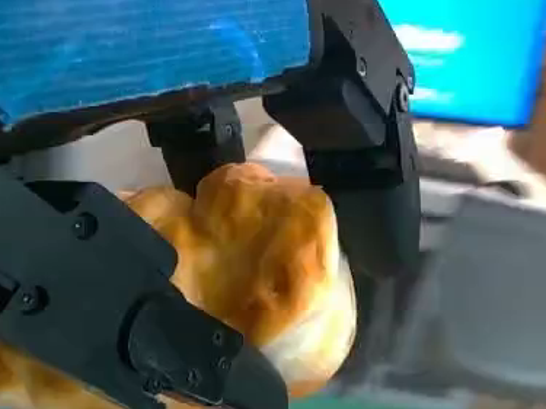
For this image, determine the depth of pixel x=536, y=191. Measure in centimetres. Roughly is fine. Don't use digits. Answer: One hundred twenty-seven centimetres.
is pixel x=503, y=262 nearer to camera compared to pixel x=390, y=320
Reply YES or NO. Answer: YES.
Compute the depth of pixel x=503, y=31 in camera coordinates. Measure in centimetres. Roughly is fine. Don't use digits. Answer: One hundred twenty-two centimetres.
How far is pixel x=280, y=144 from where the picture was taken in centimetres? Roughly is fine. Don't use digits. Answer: One hundred thirty centimetres.
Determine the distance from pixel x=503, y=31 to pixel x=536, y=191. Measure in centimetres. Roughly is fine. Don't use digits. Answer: Thirty-seven centimetres.
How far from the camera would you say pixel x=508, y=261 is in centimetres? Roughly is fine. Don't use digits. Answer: Ninety-nine centimetres.
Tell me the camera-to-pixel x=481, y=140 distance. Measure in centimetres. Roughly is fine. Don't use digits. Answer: One hundred seventy centimetres.
